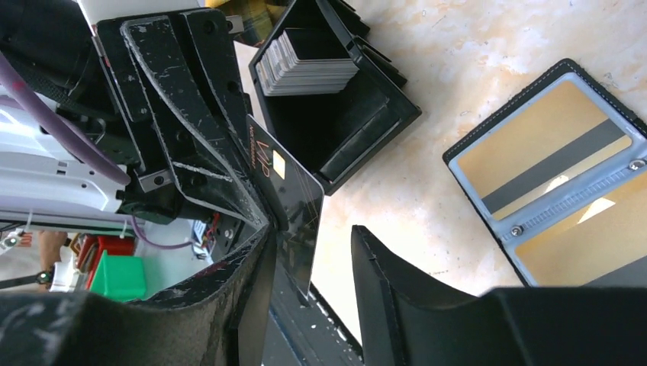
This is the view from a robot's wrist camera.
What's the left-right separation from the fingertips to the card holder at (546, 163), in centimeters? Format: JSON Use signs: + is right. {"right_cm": 14.6}
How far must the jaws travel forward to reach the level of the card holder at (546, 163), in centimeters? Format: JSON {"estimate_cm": 6.4}
